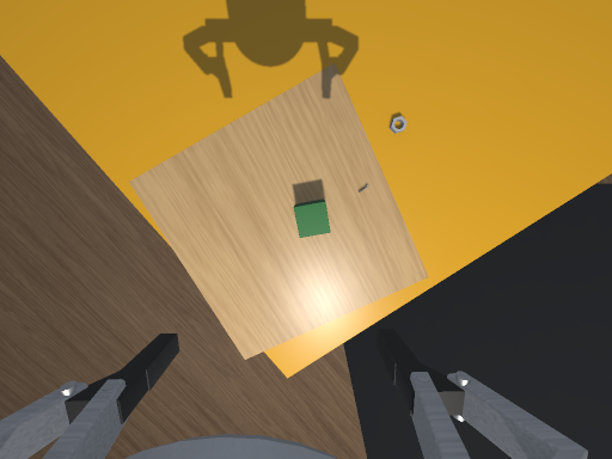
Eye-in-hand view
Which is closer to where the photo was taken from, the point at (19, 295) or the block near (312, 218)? block near (312, 218)
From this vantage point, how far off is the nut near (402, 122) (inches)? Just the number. 13.2
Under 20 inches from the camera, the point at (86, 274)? no
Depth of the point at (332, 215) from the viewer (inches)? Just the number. 14.6
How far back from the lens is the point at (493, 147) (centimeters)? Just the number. 34.7
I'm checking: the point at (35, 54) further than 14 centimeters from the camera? yes
